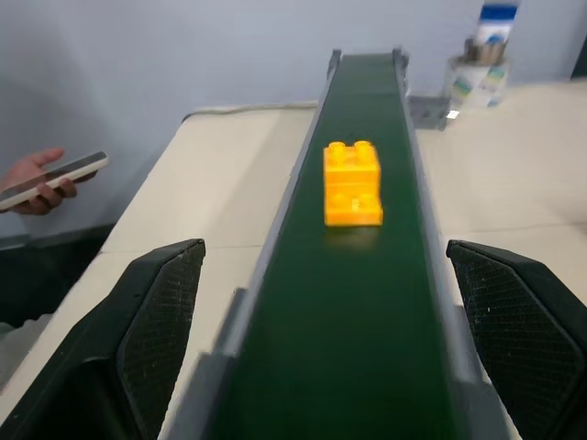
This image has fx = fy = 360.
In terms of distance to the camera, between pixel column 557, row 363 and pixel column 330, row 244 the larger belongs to pixel column 330, row 244.
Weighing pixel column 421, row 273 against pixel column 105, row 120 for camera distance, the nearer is pixel column 421, row 273.
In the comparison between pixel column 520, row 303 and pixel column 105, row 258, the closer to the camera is pixel column 520, row 303.
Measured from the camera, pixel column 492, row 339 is 8.2 centimeters away.
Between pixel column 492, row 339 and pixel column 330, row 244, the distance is 11.1 centimeters.
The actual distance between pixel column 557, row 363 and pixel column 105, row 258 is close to 34.9 centimeters.
